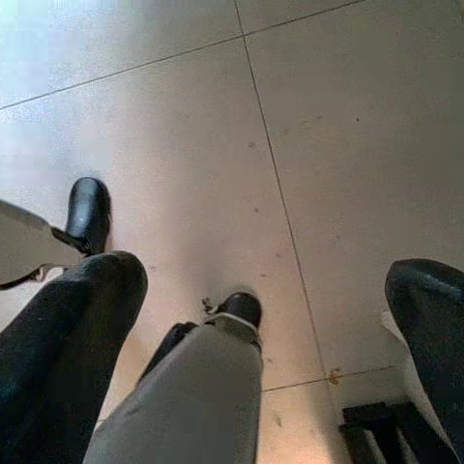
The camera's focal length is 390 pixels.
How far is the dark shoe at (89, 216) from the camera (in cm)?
59.9
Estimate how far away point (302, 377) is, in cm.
61.1
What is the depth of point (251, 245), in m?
0.61
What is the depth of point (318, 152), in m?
0.59
